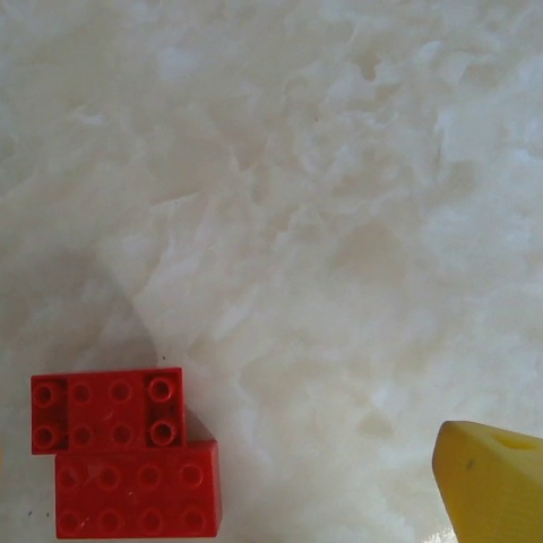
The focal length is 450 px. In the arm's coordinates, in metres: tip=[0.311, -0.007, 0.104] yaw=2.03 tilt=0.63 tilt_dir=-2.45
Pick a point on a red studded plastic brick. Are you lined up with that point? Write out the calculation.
Red studded plastic brick: pixel (154, 492)
Where the gripper would land if it went straight down: (252, 396)
Gap right in the image: about -0.036 m
Gap up in the image: about -0.034 m
Image right, in the arm's axes = (cos(yaw), sin(yaw)) = (cos(2.03), sin(2.03)) = (-0.443, 0.896)
Image up, in the arm's axes = (-sin(yaw), cos(yaw)) = (-0.896, -0.443)
Move = gap right * image right + gap up * image up = -0.036 * (-0.443, 0.896) + (-0.034) * (-0.896, -0.443) = (0.046, -0.017) m
Target = tip + move = (0.311, -0.007) + (0.046, -0.017) = (0.357, -0.024) m
Distance to move = sqrt(0.046^2 + (-0.017)^2) = 0.049 m
Lined up (within 0.02 m)? 0.049 >= 0.02, so no
